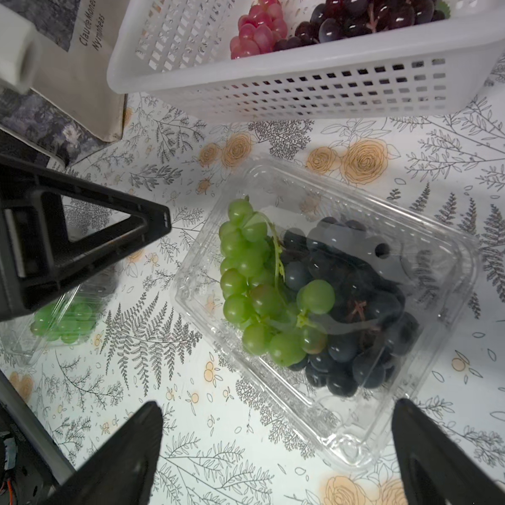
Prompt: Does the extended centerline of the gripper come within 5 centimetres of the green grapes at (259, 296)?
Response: yes

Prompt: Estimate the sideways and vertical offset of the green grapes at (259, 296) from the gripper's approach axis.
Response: 1.1 centimetres left and 2.0 centimetres down

